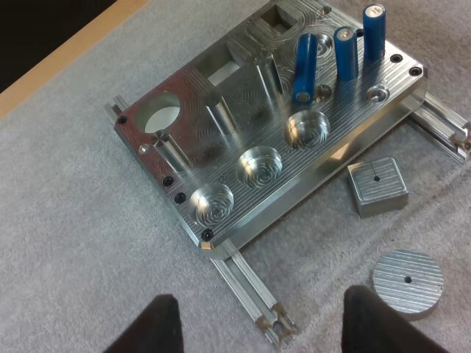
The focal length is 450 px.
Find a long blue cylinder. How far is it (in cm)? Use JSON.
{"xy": [306, 59], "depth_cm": 39.7}
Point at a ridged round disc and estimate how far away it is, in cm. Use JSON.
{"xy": [408, 277], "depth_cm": 33.8}
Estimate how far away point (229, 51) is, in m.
0.47
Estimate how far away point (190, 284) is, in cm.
41.1
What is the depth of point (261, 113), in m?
0.41
